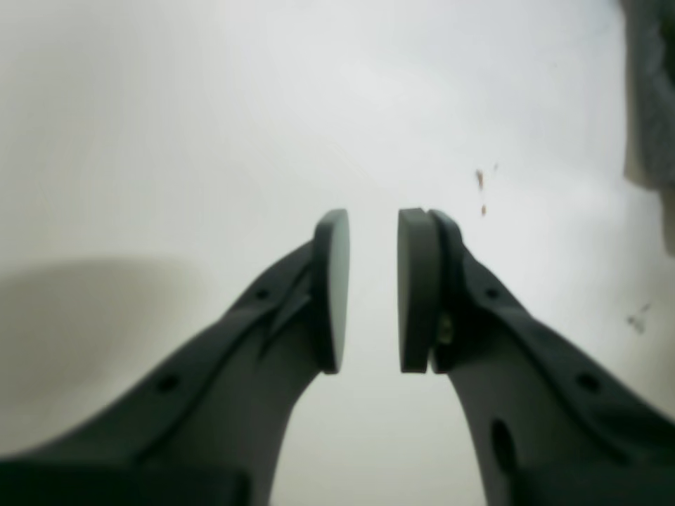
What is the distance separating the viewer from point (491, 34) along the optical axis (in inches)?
7.15

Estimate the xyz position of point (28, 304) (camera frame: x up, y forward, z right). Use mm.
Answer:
(-20, 163, -119)

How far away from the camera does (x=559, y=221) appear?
18.5 centimetres

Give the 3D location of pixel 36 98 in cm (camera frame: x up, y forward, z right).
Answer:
(6.0, 16.4, -11.7)

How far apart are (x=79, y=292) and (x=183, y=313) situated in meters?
0.040

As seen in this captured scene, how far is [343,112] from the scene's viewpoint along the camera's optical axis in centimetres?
17.6

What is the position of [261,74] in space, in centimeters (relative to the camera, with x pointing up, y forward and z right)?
(7.8, 17.3, -3.3)

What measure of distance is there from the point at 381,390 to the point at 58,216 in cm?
15.3

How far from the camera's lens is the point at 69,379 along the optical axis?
165 millimetres

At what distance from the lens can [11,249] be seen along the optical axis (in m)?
0.163

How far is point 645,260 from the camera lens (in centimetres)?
19.1

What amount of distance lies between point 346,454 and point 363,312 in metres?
0.066

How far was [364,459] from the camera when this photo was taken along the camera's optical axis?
177mm

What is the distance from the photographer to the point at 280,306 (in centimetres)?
8.2

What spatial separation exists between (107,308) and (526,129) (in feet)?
0.677

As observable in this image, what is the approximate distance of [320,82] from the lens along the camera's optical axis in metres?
0.175

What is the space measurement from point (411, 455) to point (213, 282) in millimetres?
123

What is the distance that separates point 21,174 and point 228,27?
0.333ft
